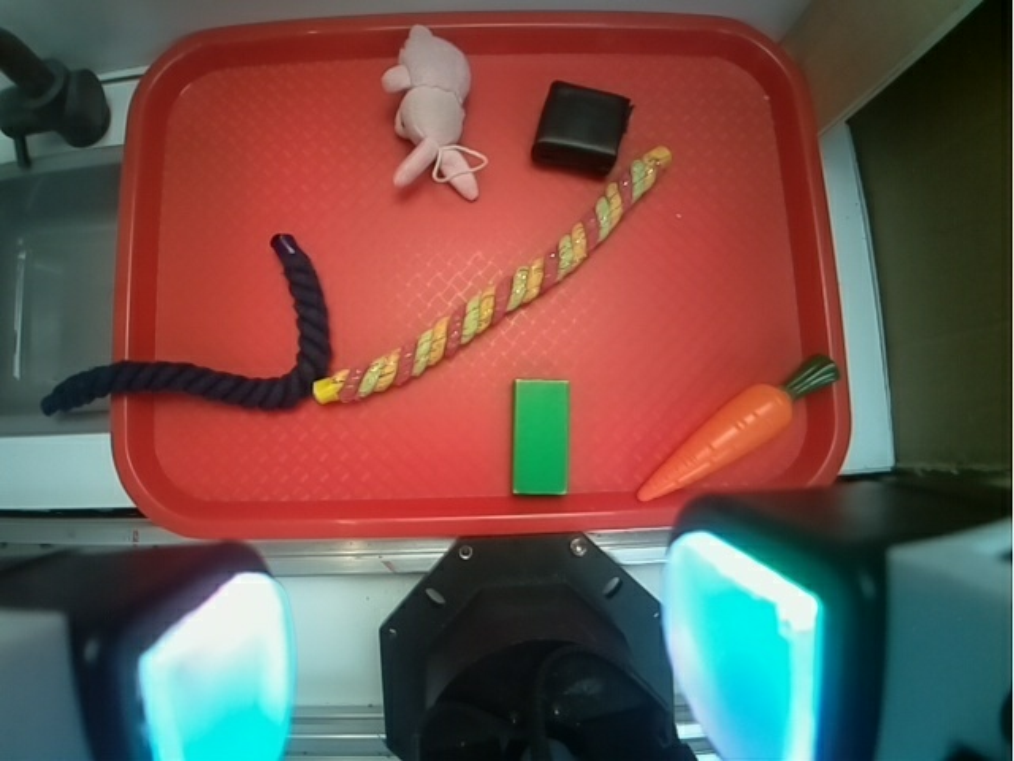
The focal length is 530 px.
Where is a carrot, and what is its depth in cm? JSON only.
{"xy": [732, 433], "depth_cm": 26.9}
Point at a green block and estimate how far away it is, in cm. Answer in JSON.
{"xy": [542, 436], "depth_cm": 27.9}
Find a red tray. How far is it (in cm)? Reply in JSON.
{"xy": [159, 191], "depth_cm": 30.1}
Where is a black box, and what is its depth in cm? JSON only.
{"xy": [582, 129], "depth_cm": 28.7}
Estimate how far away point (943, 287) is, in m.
0.260
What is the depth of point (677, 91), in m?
0.313
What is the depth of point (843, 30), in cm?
26.4
